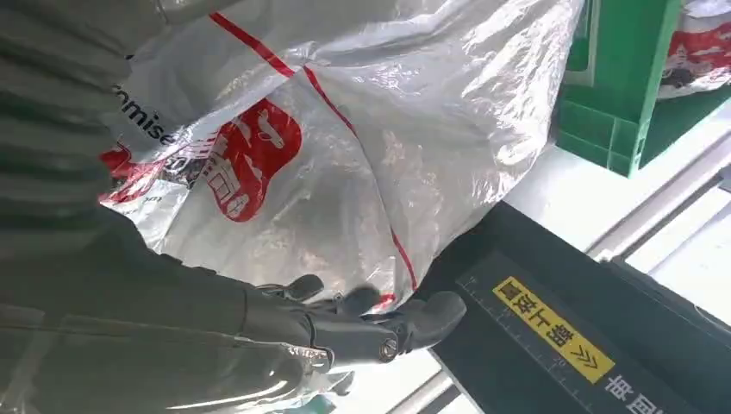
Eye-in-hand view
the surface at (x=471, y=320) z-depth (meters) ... 0.28
